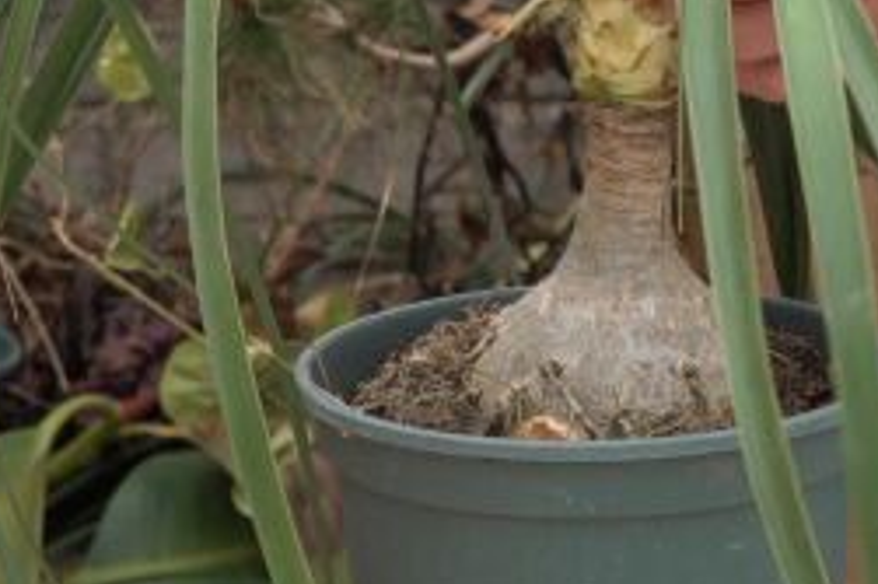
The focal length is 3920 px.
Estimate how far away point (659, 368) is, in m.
1.067
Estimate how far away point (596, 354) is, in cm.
106.5
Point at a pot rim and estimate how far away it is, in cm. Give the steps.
Pixel: (519, 449)
Opposite edges: (295, 386), (834, 428)
Span in the image = √((834 − 295)² + (428 − 386)²) = 541 px
True span ≈ 14.2 cm
Distance = focal length × true span ÷ span in the image = 3920 × 14.2 ÷ 541 = 102.9 cm
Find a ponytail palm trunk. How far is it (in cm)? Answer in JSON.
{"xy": [620, 229], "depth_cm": 109.1}
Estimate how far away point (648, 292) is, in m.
1.086
